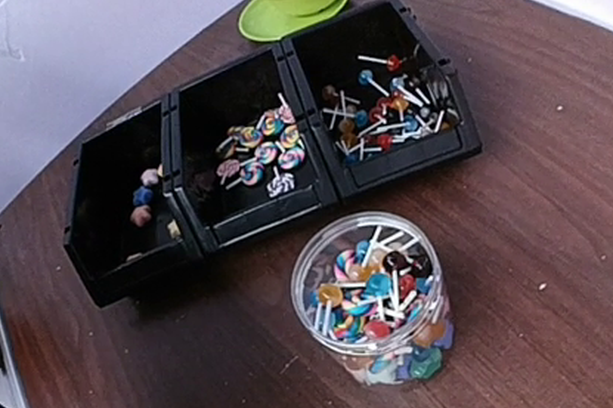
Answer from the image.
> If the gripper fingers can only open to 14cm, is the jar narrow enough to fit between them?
yes
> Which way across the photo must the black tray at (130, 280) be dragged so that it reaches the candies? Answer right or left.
right
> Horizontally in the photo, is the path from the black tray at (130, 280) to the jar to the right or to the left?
right
